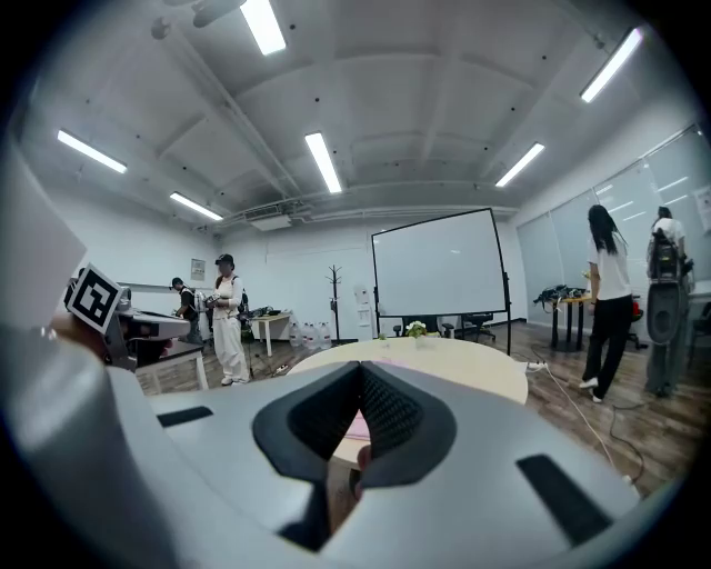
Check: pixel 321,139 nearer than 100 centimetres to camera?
No
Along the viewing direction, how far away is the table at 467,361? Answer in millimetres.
About 611 millimetres
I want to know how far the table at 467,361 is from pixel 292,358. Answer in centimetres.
About 288.5 centimetres
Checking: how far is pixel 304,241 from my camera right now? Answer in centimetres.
About 389.9 centimetres
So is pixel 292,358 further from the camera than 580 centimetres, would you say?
No
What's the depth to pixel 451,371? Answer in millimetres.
About 556 millimetres
